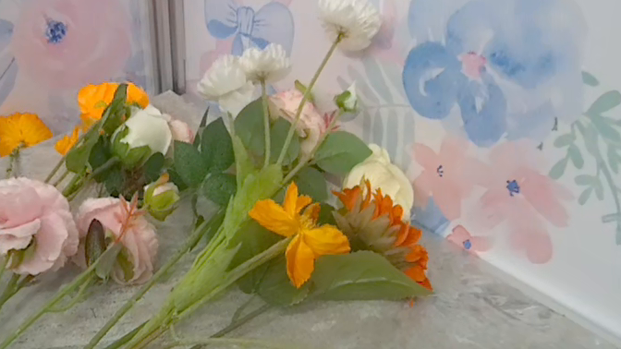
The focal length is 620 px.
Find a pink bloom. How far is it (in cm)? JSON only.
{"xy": [23, 227], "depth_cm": 43.9}
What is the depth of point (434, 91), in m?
0.54
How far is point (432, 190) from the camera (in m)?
0.58
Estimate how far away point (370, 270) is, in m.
0.46
